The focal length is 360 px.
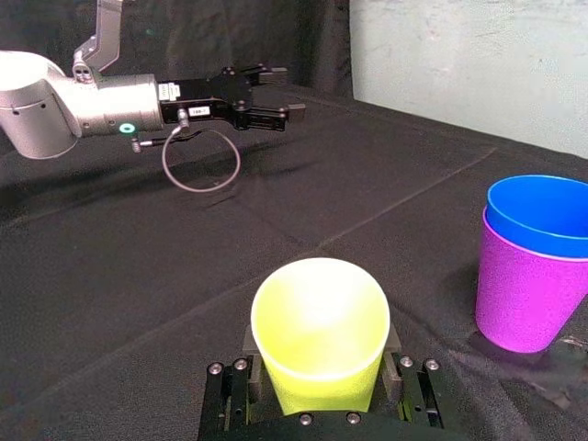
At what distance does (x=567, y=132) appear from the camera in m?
0.647

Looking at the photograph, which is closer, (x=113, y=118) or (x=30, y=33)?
(x=113, y=118)

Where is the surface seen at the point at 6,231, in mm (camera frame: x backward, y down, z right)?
(-397, 6, -322)

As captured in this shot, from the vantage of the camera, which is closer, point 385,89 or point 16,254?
point 16,254

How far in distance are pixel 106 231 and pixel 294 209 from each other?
200 mm

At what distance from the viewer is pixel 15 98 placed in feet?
1.027

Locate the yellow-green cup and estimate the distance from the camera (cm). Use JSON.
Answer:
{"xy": [321, 332], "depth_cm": 19.2}

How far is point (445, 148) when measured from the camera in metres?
0.475

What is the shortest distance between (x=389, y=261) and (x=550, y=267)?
0.448 feet

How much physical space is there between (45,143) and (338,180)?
30.4 centimetres

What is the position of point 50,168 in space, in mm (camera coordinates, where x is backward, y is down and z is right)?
(-542, -88, -374)

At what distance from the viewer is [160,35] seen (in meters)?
0.720

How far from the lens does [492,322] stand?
0.717 feet

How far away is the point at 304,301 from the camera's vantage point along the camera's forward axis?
0.185 metres

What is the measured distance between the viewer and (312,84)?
945 mm

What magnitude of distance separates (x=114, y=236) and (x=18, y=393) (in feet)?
0.566

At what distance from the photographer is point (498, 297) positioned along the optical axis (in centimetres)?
20.5

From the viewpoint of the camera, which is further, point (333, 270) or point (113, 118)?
point (113, 118)
